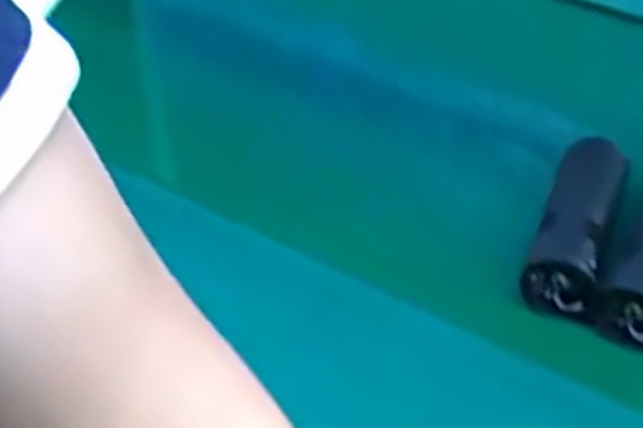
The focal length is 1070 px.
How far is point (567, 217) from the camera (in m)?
0.78
